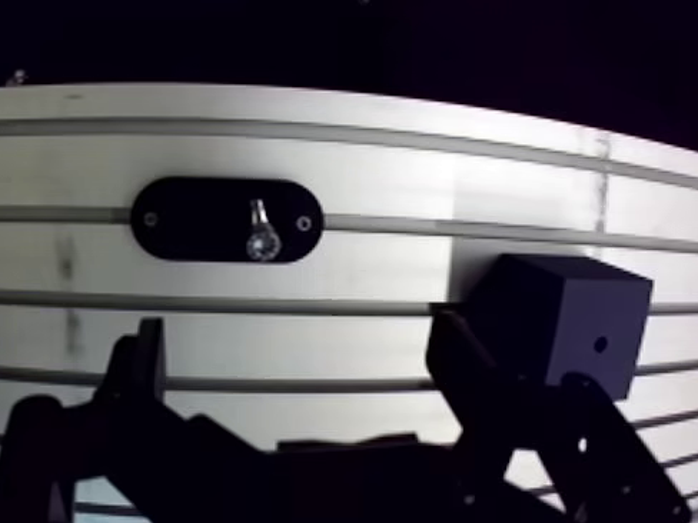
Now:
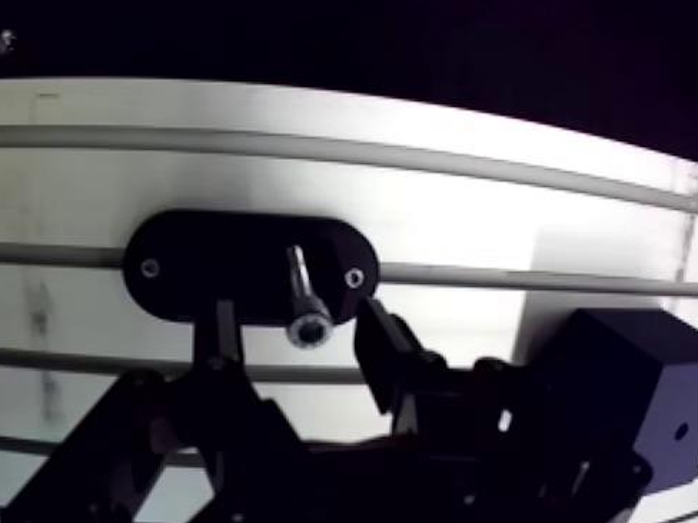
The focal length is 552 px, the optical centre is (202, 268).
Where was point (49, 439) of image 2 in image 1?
[71, 370]
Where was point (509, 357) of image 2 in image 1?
[445, 293]
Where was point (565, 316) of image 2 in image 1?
[492, 259]
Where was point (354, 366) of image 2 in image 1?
[314, 300]
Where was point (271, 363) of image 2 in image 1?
[246, 296]
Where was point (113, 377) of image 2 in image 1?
[124, 312]
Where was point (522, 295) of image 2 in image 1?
[450, 239]
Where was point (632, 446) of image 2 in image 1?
[549, 362]
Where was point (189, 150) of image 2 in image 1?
[179, 134]
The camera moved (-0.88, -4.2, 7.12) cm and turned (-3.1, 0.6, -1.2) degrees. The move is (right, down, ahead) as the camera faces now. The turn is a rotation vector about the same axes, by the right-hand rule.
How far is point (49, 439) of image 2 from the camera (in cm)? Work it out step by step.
In image 1: (71, 370)
Lens distortion: too large to triangulate
Depth ≈ 25.3 cm
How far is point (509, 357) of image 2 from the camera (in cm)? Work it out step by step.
In image 1: (445, 293)
Lens distortion: too large to triangulate
Depth ≈ 24.1 cm
